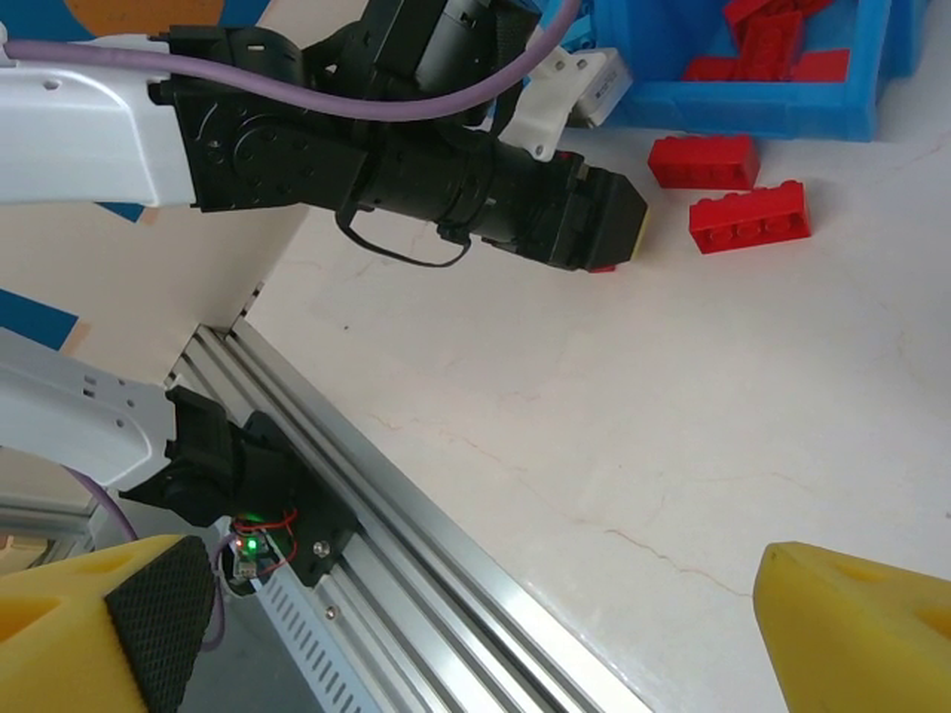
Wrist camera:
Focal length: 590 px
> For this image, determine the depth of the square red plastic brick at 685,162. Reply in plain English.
The distance between the camera and the square red plastic brick at 685,162 comes out to 14.9 inches.
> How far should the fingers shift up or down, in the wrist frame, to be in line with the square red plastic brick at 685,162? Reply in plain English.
To line the gripper up with the square red plastic brick at 685,162 in its own frame, it must move 0.6 inches up.
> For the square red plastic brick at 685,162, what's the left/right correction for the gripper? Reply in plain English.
The lateral shift required before the jaws line up with the square red plastic brick at 685,162 is 5.3 inches right.
